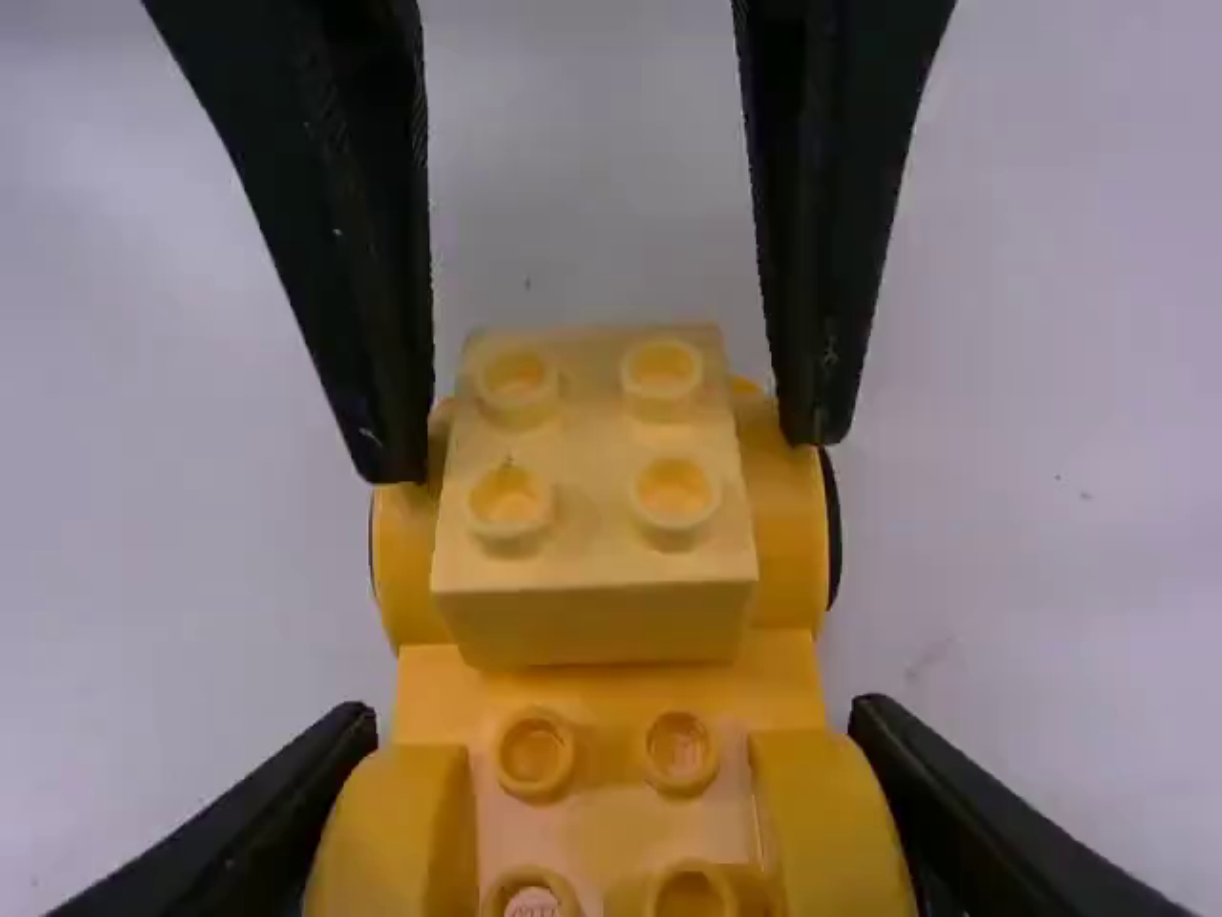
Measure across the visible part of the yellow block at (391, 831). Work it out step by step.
Actual span ≈ 1.5 cm
Endpoints: (325, 831), (474, 831)
Span in pixels = 474 - 325 = 149 px
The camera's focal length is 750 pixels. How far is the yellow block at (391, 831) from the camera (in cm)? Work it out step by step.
Distance = focal length · actual span / span in pixels = 750 · 1.5 / 149 = 7.6 cm
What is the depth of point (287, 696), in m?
0.111
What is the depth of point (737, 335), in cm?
14.5
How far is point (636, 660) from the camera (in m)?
0.086
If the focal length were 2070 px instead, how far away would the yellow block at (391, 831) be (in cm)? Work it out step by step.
Distance = focal length · actual span / span in pixels = 2070 · 1.5 / 149 = 20.8 cm
